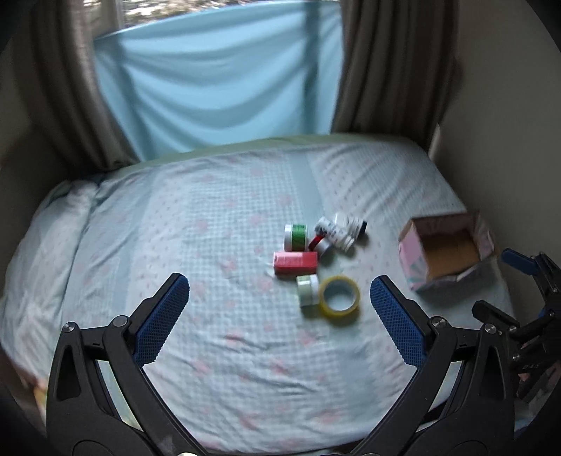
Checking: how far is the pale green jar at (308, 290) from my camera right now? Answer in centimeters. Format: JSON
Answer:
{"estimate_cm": 43.6}
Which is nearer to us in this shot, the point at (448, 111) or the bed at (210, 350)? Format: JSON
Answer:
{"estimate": "bed at (210, 350)"}
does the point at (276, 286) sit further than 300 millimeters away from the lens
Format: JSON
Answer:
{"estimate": true}
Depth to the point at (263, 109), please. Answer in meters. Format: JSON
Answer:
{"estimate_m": 0.991}
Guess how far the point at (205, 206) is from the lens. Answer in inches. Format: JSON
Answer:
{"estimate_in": 26.0}
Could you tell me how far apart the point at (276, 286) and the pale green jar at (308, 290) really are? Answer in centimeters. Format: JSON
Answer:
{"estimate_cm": 9.5}
